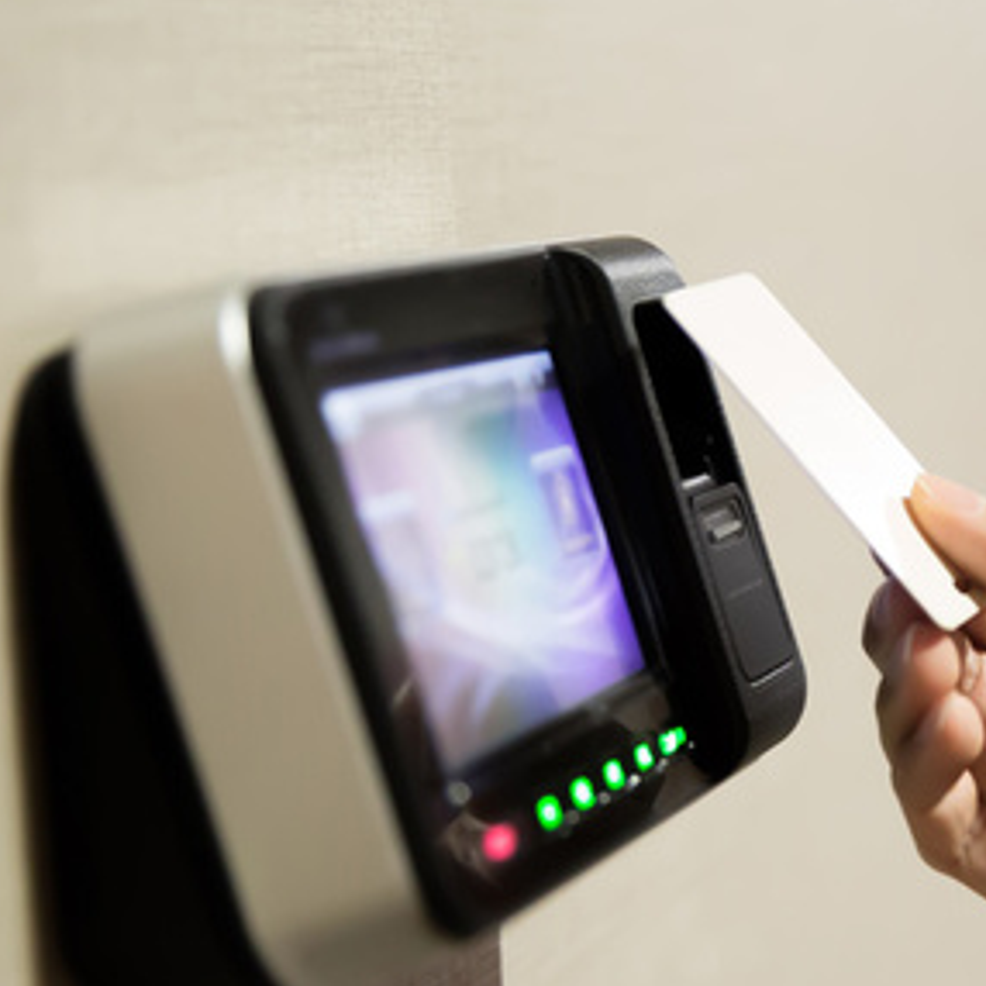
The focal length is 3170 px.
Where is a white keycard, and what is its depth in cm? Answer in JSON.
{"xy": [822, 429], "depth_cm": 64.5}
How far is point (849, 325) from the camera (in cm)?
82.0
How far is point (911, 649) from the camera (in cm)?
70.5
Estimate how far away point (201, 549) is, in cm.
51.1
